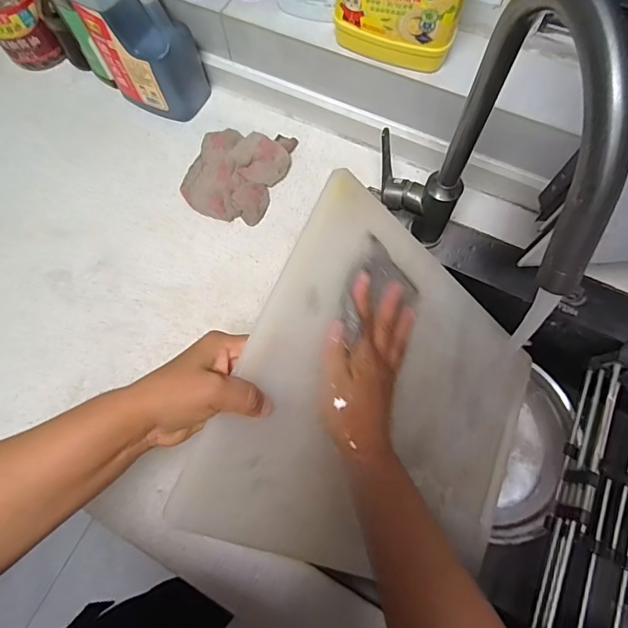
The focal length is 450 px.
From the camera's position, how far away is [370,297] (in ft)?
1.40

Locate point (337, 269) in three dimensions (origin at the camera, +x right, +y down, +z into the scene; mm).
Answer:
(21, -44, 410)

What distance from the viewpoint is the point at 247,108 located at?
66.7cm

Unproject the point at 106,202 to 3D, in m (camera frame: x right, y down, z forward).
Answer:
(-0.297, -0.162, 0.617)

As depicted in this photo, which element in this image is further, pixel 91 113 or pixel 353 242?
pixel 91 113

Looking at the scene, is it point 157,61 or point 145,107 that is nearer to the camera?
point 157,61

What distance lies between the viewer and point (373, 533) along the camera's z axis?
0.37 metres

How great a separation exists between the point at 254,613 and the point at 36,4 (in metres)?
0.84

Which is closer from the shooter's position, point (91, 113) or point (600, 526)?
point (600, 526)

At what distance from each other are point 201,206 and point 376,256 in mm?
294

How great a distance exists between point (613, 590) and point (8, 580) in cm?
121.5

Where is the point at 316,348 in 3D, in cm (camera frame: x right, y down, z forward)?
(0.1, 2.5, 40.2)

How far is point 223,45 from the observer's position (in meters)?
0.61

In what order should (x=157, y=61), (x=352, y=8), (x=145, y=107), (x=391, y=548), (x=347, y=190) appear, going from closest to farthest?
(x=391, y=548) < (x=347, y=190) < (x=352, y=8) < (x=157, y=61) < (x=145, y=107)

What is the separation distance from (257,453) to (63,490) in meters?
0.14

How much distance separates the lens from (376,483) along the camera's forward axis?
375 mm

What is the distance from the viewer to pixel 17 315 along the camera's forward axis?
57.7 centimetres

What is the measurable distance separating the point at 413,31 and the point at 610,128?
335mm

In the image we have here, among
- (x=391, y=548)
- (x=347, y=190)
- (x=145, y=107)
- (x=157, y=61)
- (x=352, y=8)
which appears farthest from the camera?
(x=145, y=107)

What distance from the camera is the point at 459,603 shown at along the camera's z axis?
331mm

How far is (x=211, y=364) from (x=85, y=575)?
3.770 ft

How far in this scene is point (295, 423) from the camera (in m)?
0.40

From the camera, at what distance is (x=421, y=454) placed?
529mm
